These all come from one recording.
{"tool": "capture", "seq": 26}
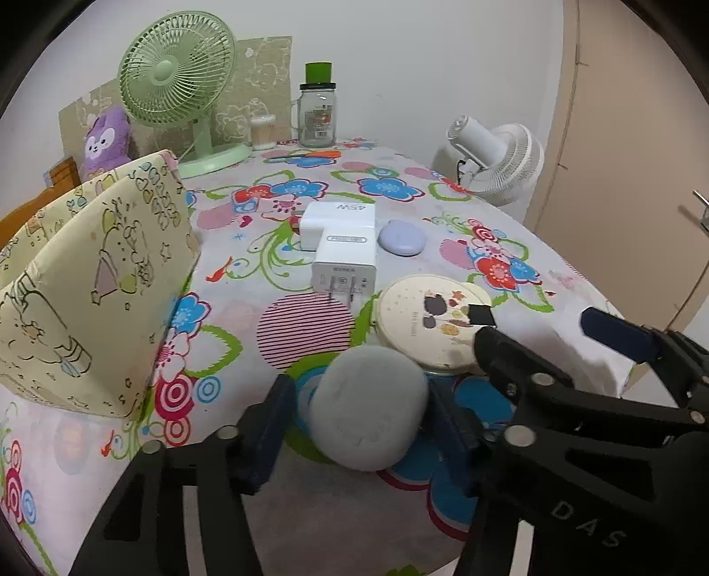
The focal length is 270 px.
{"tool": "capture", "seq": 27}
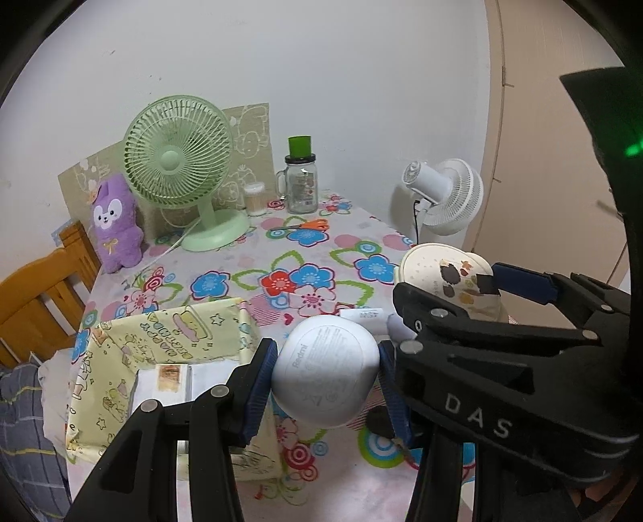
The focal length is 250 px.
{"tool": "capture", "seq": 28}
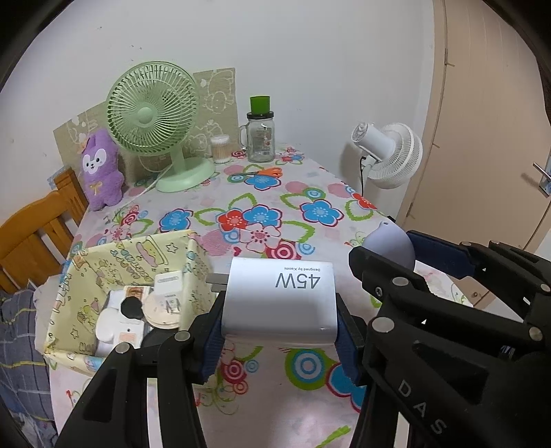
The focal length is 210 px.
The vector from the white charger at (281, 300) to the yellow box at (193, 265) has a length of 4.9 in.
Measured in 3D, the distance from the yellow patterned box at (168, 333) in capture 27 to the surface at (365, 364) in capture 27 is 8.7 in.
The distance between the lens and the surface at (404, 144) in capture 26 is 26.7 in.
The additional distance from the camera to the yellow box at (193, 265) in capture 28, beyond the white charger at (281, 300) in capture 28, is 3.6 in.
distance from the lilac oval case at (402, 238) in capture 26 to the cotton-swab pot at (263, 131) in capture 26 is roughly 18.0 in
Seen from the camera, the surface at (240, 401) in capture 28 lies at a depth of 6.9 in.
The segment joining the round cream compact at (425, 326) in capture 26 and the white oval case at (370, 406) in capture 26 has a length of 2.6 in.
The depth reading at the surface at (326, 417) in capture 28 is 6.3 in.
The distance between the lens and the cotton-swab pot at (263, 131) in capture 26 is 17.8 in.
